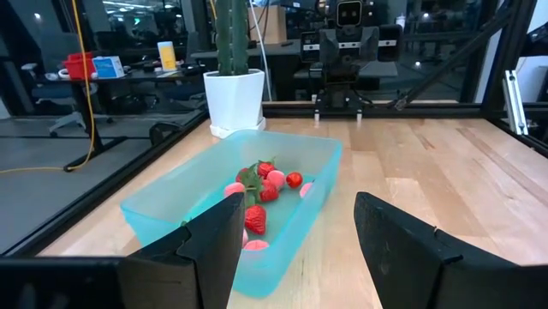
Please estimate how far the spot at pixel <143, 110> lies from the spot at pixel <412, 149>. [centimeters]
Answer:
~382.5 centimeters
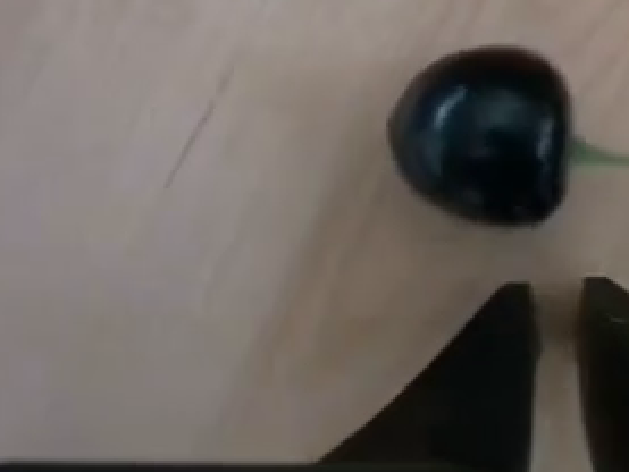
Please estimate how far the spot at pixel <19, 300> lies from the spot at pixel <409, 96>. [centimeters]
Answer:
~5.7 centimeters
